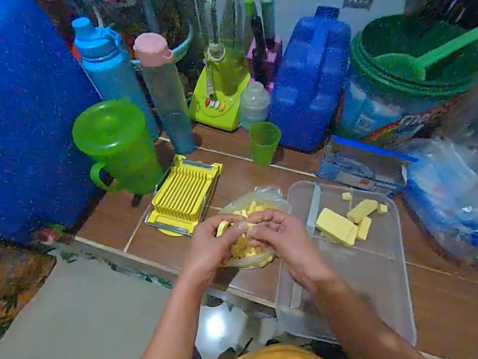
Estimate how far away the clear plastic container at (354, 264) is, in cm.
49.2
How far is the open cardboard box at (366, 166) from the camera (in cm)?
55.4
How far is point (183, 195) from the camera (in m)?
0.542
